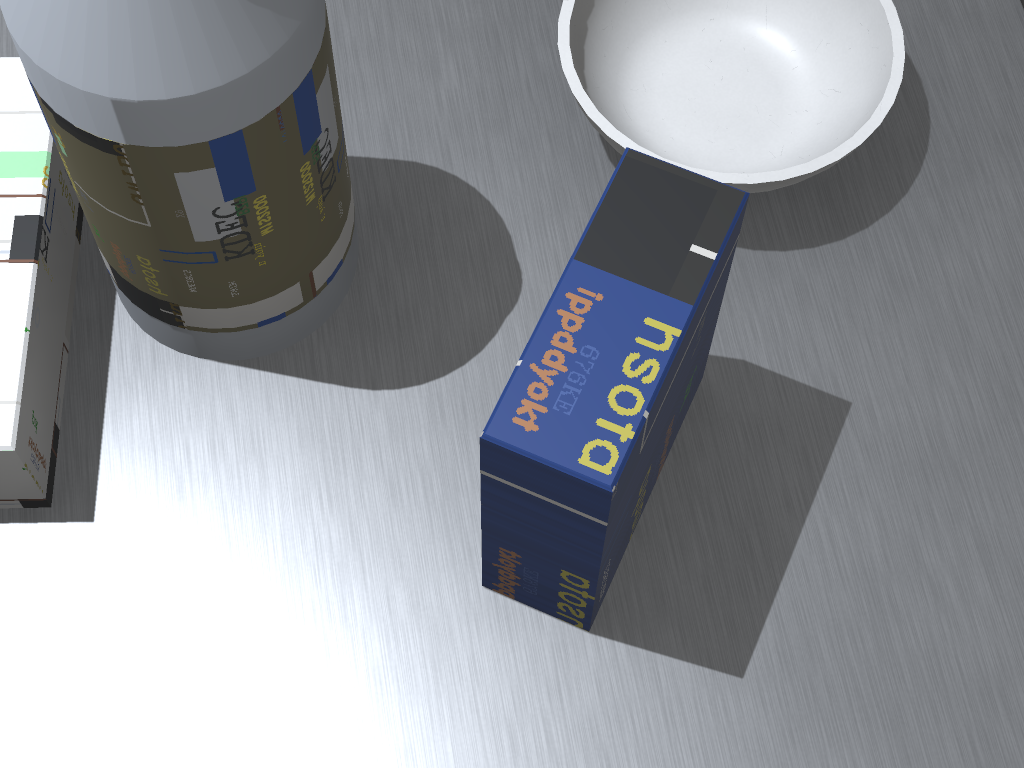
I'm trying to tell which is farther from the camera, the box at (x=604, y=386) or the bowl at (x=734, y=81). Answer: The farther one is the bowl.
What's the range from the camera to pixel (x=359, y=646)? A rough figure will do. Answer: It's roughly 380 mm from the lens.
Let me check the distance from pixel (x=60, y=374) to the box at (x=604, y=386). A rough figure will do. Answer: roughly 157 mm
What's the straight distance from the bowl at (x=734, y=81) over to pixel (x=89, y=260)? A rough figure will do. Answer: Around 179 mm, point to point.
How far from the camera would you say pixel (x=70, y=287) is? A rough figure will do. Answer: It's 415 mm away.
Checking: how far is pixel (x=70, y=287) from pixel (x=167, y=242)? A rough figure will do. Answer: Estimated: 65 mm.
